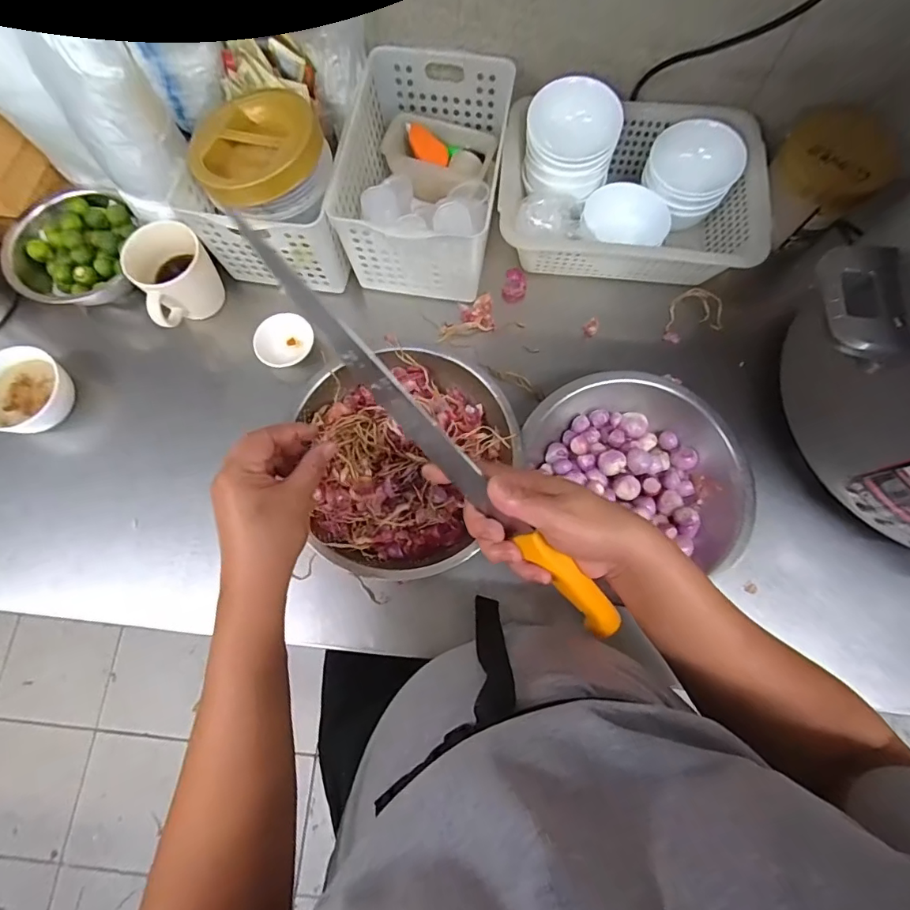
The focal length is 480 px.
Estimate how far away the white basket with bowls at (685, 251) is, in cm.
61.4
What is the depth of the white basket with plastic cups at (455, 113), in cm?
61.6
